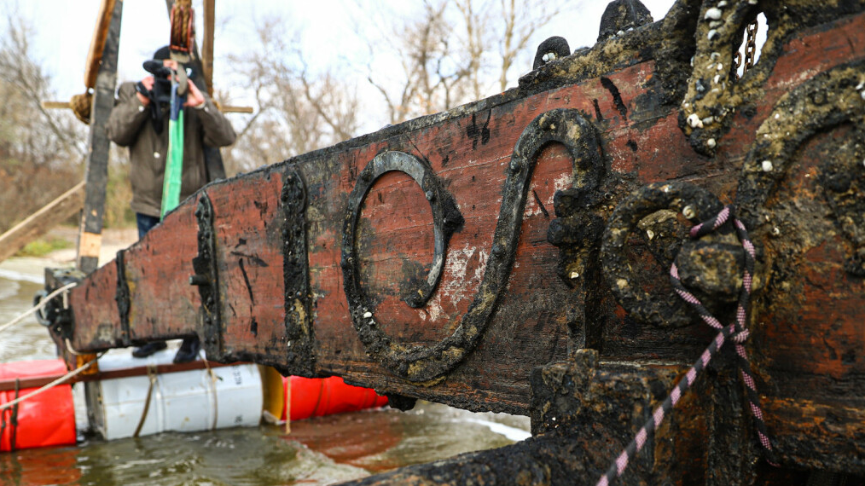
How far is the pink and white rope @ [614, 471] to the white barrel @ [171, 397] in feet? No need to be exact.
11 ft

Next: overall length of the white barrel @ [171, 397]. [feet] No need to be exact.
3 ft

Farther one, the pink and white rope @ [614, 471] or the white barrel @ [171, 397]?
The white barrel

